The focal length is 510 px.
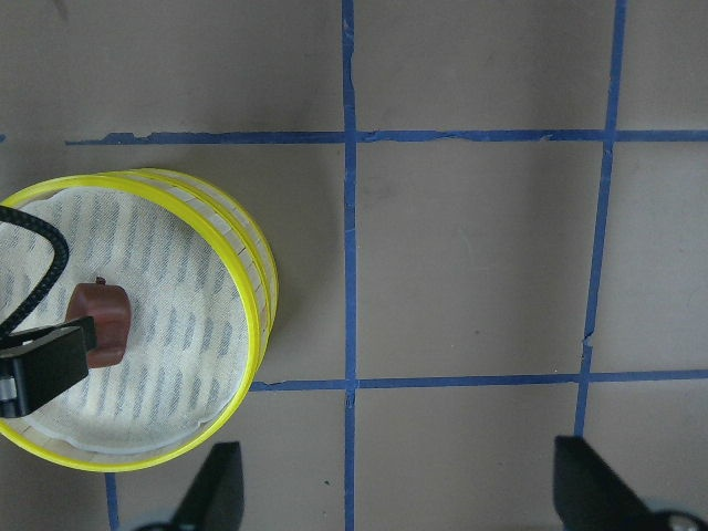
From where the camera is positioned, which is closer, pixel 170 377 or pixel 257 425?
pixel 170 377

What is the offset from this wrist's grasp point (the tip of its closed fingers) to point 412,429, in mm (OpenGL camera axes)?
(45, -109, -361)

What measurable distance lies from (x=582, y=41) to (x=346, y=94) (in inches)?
8.29

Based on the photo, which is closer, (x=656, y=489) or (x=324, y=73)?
(x=324, y=73)

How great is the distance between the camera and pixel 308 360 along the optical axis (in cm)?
50.0

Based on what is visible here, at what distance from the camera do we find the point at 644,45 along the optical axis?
0.451 meters

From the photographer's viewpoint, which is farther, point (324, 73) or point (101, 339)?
point (324, 73)

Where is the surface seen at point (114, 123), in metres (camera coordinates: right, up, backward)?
(-0.209, 0.123, -0.445)

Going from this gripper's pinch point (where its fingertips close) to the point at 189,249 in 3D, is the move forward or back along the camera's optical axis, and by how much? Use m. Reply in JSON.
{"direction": "forward", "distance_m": 0.225}

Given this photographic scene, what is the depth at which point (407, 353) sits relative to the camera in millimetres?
503

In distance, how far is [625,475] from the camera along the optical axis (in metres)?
0.545

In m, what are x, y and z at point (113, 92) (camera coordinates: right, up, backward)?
(-0.208, 0.148, -0.439)

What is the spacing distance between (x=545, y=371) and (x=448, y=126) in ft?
0.850

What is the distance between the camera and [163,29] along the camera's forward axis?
16.95 inches

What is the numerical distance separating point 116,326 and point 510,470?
409mm

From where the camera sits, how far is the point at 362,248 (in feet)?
1.570

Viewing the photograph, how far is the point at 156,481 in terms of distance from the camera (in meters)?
0.521

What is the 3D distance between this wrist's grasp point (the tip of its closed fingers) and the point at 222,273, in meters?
0.259

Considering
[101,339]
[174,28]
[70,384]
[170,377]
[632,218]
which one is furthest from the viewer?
[632,218]

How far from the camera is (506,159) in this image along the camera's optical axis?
1.532ft

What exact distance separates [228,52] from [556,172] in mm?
309

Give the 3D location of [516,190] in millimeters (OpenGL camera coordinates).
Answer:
(147, 69, -473)

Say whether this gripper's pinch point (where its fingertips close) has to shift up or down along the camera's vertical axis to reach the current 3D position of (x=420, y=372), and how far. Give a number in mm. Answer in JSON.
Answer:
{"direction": "down", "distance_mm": 48}

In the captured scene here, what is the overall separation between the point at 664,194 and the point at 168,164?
0.455 m

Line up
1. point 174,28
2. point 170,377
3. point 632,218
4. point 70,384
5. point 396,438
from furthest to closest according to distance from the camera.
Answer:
1. point 396,438
2. point 632,218
3. point 174,28
4. point 170,377
5. point 70,384

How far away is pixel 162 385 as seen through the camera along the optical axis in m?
0.406

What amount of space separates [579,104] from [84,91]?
0.431m
